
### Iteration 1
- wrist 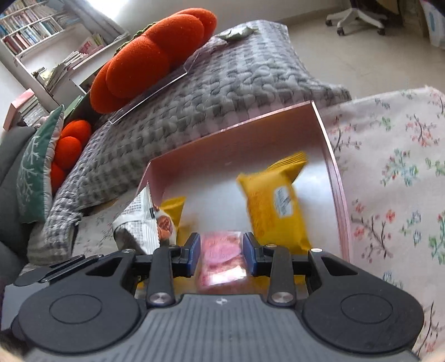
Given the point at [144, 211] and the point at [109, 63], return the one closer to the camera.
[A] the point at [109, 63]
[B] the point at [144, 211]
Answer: [B] the point at [144, 211]
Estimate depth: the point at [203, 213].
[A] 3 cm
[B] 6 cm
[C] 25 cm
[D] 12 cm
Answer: [C] 25 cm

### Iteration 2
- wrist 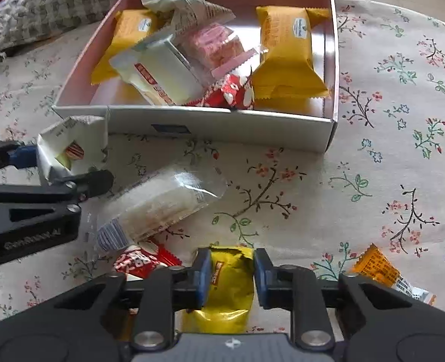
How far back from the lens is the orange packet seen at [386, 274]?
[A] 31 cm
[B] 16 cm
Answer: [B] 16 cm
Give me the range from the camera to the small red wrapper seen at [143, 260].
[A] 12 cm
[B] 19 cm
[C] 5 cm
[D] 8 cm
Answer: [B] 19 cm
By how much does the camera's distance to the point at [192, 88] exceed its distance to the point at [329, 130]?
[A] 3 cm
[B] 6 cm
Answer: [B] 6 cm
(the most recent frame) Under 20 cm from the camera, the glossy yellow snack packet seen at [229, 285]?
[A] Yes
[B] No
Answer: [A] Yes
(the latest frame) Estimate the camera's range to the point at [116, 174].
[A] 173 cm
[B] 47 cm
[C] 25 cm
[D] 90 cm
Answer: [C] 25 cm
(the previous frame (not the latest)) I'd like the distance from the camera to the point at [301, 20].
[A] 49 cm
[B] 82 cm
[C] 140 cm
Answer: [C] 140 cm
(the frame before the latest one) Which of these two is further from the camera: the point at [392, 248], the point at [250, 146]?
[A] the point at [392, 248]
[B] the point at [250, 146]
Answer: [B] the point at [250, 146]
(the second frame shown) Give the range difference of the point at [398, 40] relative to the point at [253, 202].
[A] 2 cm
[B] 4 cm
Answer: [B] 4 cm
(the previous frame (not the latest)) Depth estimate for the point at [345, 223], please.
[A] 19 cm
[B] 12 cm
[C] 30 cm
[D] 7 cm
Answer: [B] 12 cm
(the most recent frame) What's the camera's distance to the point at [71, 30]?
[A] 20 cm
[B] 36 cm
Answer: [B] 36 cm
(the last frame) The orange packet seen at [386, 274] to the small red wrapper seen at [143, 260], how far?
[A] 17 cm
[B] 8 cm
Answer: [A] 17 cm
